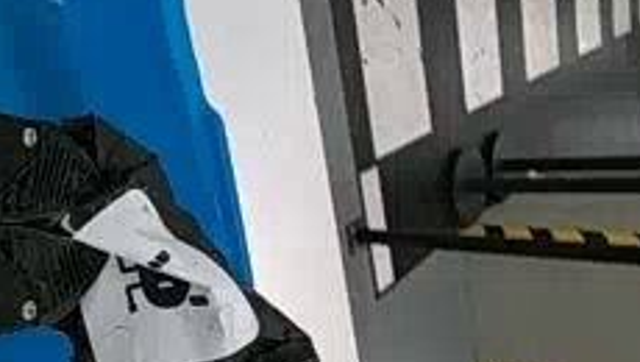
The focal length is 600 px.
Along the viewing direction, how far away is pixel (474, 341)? Maybe 2.63m.
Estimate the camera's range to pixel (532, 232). Depth: 2.37m.
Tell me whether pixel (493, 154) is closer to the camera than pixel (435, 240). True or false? false
